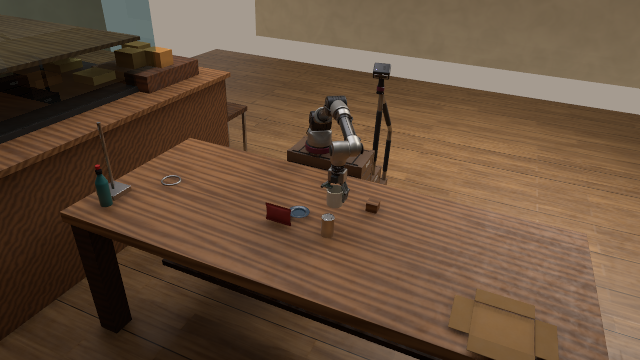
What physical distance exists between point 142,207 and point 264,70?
18.000 feet

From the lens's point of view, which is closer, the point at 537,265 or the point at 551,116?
the point at 537,265

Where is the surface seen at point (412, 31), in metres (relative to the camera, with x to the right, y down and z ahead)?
(1.774, -2.848, 8.288)

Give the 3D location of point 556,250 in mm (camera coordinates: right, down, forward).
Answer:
(1100, 328, 2010)

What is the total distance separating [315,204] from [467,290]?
0.868 meters

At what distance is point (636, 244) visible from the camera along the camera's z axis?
3.447 m

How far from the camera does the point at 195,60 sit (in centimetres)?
363.2

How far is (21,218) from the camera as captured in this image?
7.787ft

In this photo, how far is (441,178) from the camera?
4266 millimetres

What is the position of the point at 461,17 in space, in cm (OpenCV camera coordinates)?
(256.7, -294.8, 783.9)

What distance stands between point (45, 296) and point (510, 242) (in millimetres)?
2672

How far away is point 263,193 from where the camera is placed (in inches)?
92.28

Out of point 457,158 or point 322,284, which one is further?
point 457,158

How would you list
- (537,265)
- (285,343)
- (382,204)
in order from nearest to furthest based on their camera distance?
(537,265) < (382,204) < (285,343)

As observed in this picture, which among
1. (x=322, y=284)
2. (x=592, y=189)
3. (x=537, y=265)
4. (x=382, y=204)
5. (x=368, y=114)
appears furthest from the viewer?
(x=368, y=114)

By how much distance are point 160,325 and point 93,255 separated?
0.629 meters

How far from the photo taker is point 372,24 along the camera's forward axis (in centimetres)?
853.3

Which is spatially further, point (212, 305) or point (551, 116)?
point (551, 116)

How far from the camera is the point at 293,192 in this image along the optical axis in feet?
7.759

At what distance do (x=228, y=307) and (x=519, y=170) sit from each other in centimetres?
330.5

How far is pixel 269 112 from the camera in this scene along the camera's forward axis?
5627mm

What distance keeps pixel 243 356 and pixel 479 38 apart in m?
7.329

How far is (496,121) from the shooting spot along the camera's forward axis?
5.665 metres
